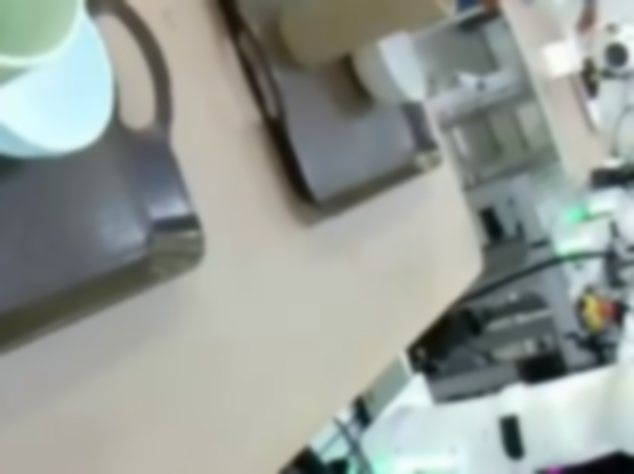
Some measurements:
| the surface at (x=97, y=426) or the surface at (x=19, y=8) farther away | the surface at (x=97, y=426) |
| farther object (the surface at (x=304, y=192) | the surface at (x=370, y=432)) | the surface at (x=370, y=432) |
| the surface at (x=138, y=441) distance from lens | 466 millimetres |
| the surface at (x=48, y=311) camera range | 418 millimetres |
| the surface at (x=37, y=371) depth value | 416 millimetres |
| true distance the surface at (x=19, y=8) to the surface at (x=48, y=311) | 185 millimetres |
